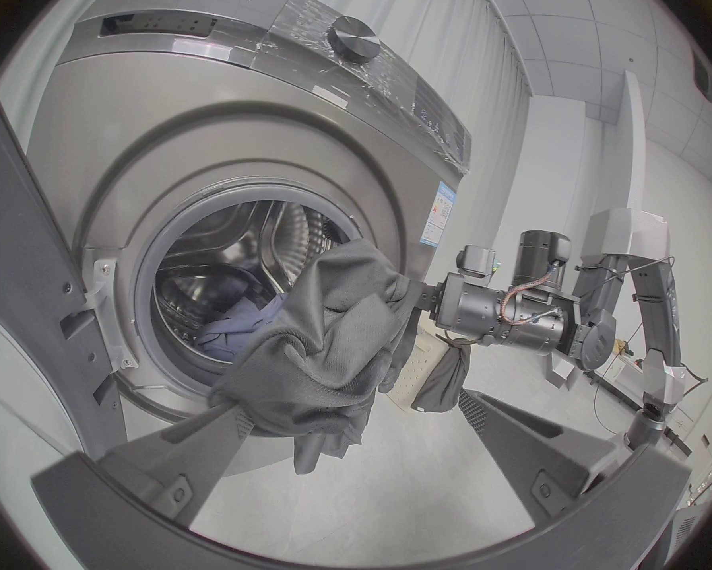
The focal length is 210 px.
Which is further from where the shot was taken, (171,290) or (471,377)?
(471,377)

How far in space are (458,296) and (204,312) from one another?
56.4 centimetres

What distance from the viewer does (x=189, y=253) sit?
0.39m

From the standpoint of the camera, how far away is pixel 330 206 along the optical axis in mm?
229

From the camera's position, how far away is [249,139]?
15.5 centimetres

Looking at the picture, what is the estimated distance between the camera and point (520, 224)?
1833mm

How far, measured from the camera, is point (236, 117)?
0.447ft

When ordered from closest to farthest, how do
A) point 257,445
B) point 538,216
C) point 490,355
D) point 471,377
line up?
point 257,445, point 471,377, point 490,355, point 538,216

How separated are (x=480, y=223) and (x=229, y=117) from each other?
6.695 feet

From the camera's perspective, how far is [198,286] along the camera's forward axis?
1.418ft

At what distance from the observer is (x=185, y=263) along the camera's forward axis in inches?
15.35

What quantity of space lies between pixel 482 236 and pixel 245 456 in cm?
227.0

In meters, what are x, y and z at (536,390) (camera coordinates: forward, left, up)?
(1.030, -1.242, -0.716)

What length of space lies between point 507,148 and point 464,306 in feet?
7.57

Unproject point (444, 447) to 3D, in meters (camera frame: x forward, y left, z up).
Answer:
(0.580, -0.314, -0.577)

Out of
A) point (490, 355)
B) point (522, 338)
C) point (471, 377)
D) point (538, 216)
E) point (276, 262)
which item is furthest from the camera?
point (538, 216)

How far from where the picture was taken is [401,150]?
24.1 centimetres

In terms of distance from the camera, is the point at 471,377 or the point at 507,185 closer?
the point at 471,377

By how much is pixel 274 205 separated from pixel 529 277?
0.49 metres

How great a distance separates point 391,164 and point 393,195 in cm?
4.3

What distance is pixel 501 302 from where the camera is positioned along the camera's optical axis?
0.19 meters

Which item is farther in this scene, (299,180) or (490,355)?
(490,355)

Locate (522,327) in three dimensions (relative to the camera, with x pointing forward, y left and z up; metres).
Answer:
(0.178, -0.175, -0.044)
